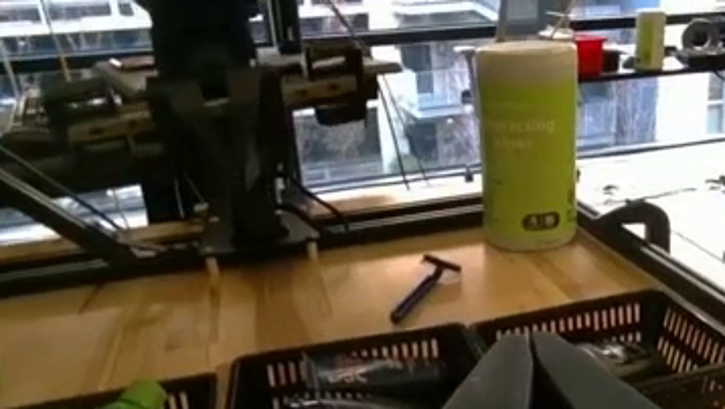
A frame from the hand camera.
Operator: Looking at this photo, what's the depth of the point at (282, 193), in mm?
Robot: 804 millimetres.
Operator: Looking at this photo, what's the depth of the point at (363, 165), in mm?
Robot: 3587 millimetres.
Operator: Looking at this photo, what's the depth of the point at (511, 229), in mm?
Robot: 686 millimetres.
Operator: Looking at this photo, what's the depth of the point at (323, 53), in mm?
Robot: 438 millimetres.
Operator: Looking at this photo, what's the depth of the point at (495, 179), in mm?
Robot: 685 millimetres.
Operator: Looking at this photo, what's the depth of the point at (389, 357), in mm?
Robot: 437 millimetres.
